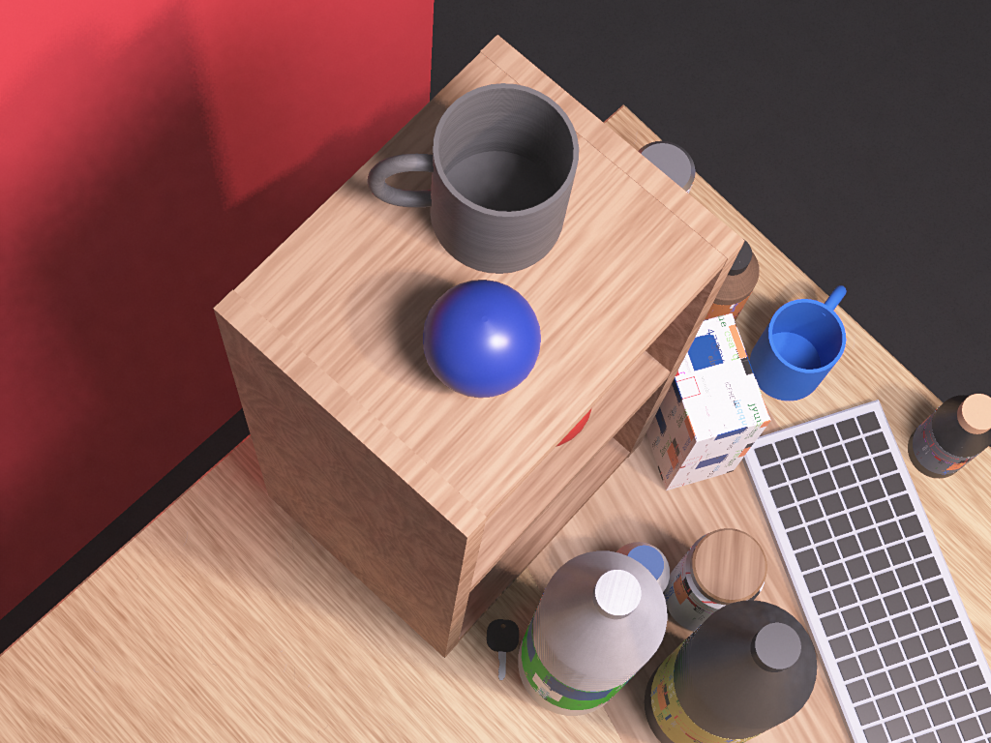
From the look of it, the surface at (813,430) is 1.47 metres from the camera.
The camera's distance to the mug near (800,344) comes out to 1.50 metres.
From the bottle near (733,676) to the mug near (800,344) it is 0.44 metres.
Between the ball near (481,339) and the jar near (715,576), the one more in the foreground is the ball.
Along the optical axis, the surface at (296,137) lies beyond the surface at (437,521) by 0.77 metres.
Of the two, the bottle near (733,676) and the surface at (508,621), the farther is the surface at (508,621).
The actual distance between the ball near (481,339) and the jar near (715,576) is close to 0.44 metres.
